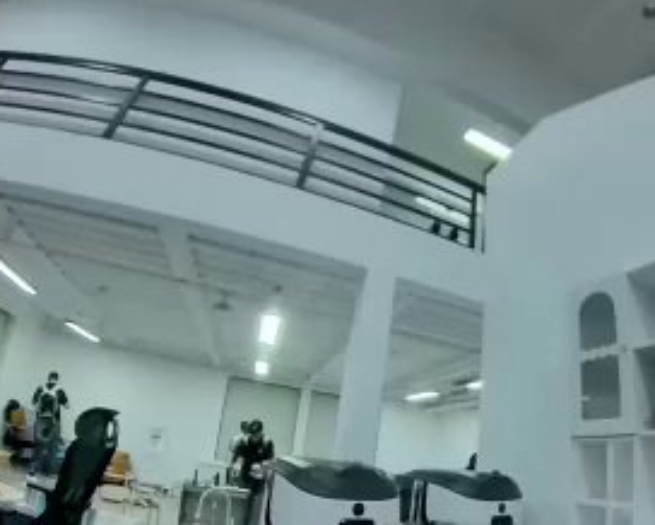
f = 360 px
Tell me if the spot at (552, 177) is beyond 5 ft from the camera. Yes
Checking: how far is the spot at (610, 150) from my camera right now? Approx. 5.9 ft
How far away from the viewer does the spot at (408, 157) sit? Approx. 11.0 ft
Which of these is closer to the viewer: the spot at (114, 420) or the spot at (374, 51)? The spot at (114, 420)
Let me know the depth of the spot at (562, 39). Approx. 11.9 ft
